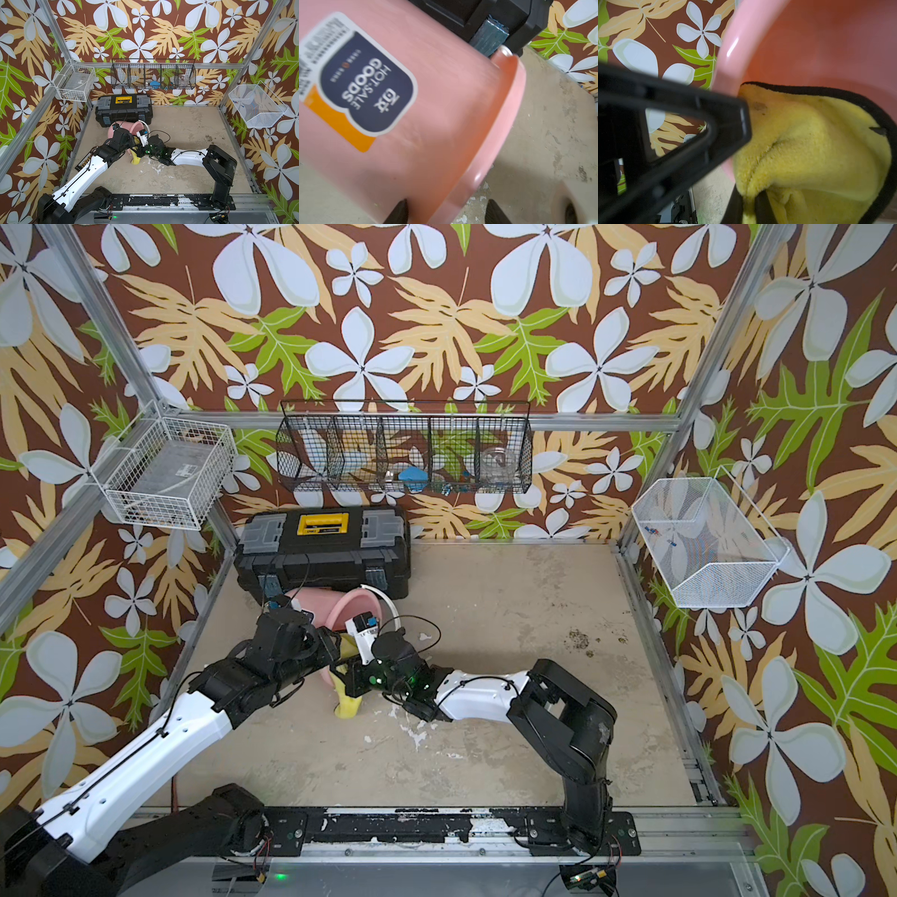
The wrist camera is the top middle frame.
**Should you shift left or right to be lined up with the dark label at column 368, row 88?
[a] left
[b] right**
[a] left

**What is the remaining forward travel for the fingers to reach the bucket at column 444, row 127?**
15 millimeters

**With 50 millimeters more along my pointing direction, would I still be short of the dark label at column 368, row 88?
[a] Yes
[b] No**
[b] No

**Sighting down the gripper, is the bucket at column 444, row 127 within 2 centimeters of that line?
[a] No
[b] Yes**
[a] No

